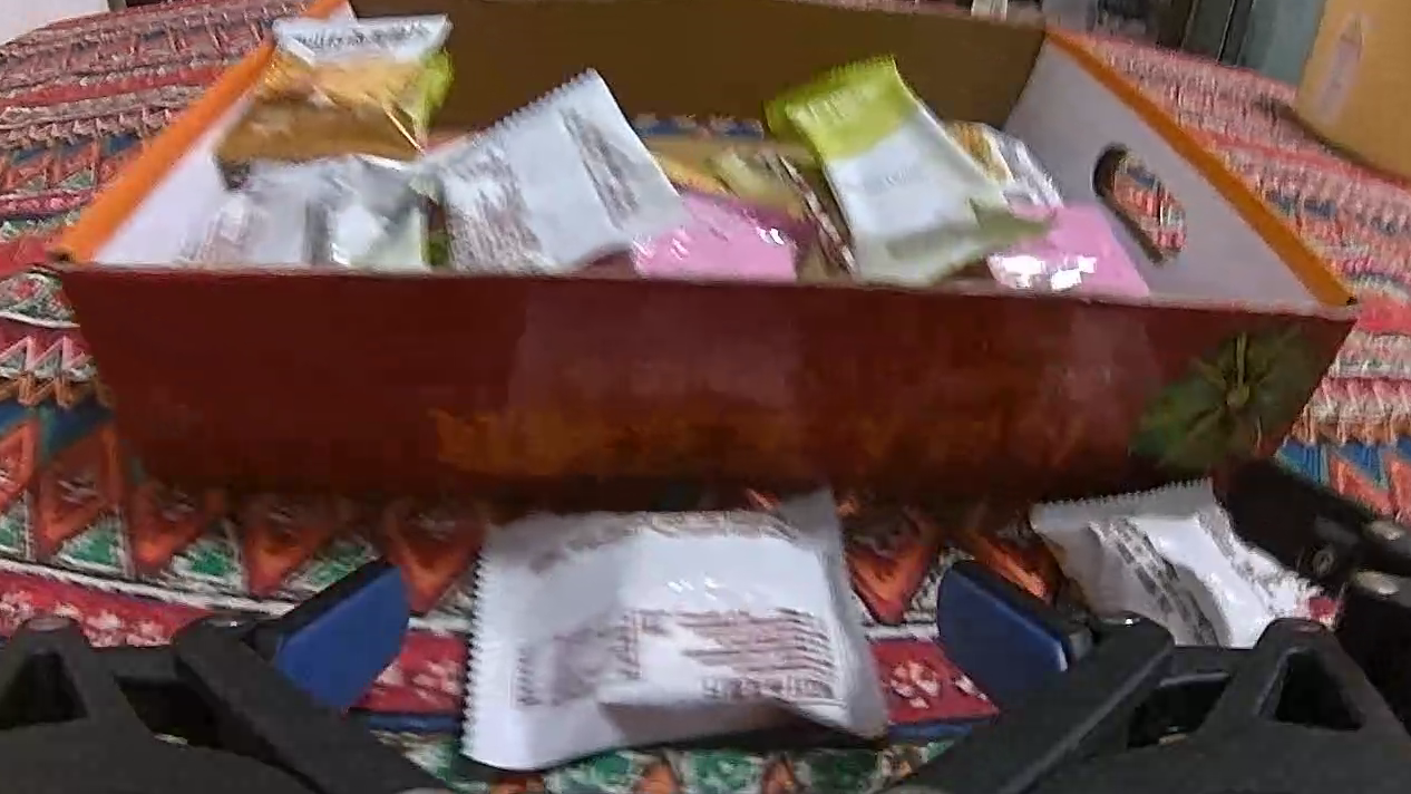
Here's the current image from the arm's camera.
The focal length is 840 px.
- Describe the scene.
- A gripper with dark arms and blue pads is positioned around a packet lying on a colorful patterned cloth. Behind it is an open box holding assorted wrapped packets, and another packet lies on the cloth to the right.
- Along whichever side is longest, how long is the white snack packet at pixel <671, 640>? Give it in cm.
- 8 cm
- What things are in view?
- Open box, wrapped packets, patterned cloth, gripper jaws
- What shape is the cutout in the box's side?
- An elongated oval
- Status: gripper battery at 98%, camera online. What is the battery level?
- The gripper battery is at 98%.
